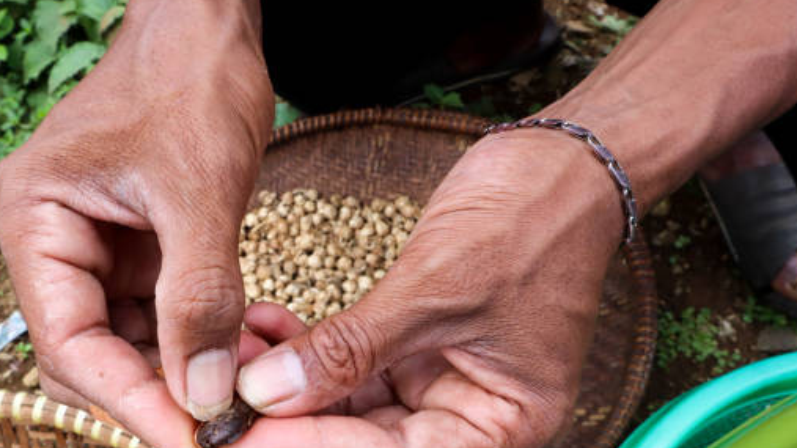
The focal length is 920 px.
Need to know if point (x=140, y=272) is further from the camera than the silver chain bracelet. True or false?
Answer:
true
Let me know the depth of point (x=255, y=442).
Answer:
roughly 13.8 inches
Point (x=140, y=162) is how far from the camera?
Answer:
roughly 13.9 inches
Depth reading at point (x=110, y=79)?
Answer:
roughly 15.0 inches
